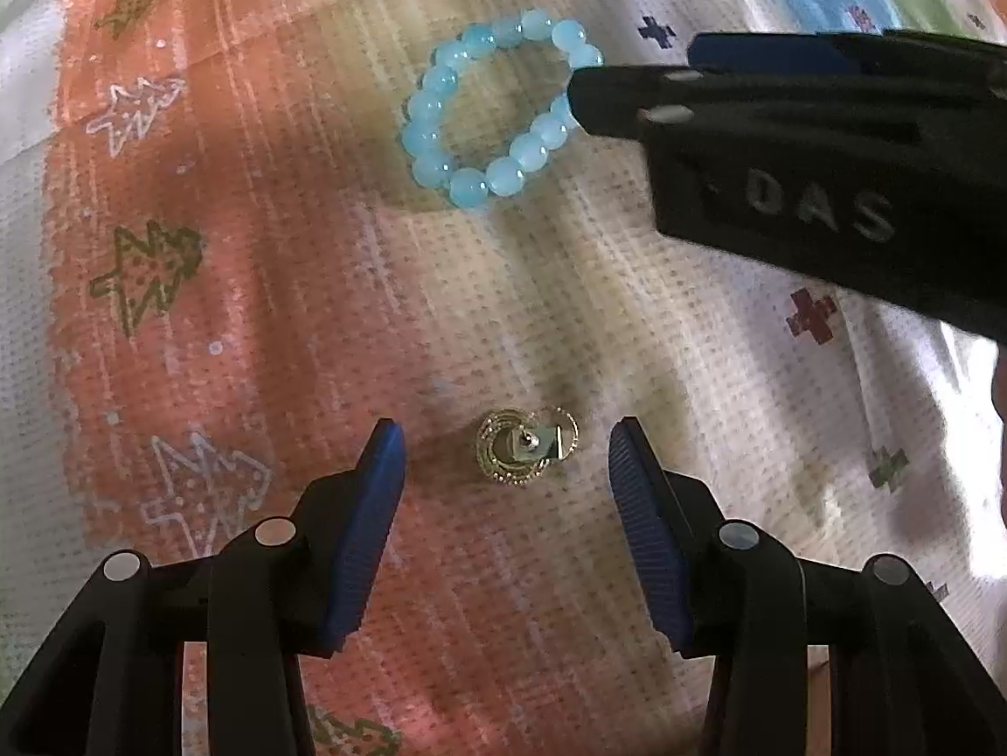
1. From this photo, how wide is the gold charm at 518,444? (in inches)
0.7 in
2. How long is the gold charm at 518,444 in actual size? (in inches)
1.0 in
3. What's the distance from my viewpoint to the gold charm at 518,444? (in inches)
5.4 in
